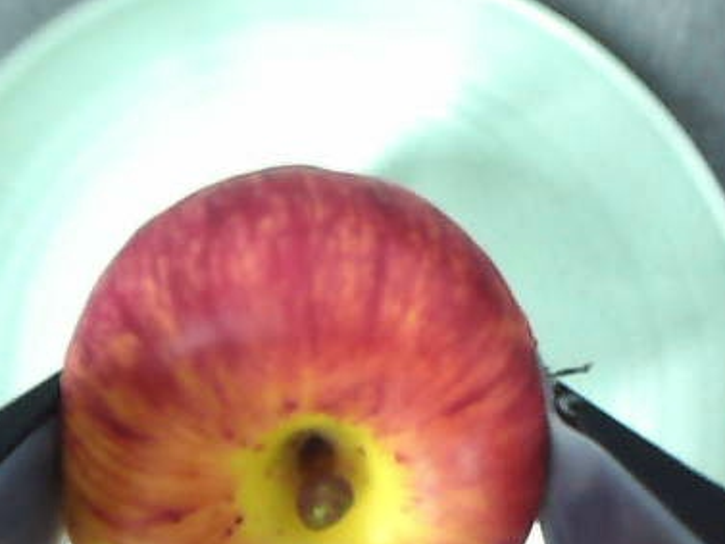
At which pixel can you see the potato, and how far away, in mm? This photo doesn't show any potato.
Depth reading at the plate located at (x=637, y=210)? 187 millimetres.
How far back from the lens is the surface at (x=460, y=241)? 116 millimetres.
Where in the image can you see the apple? (x=306, y=421)
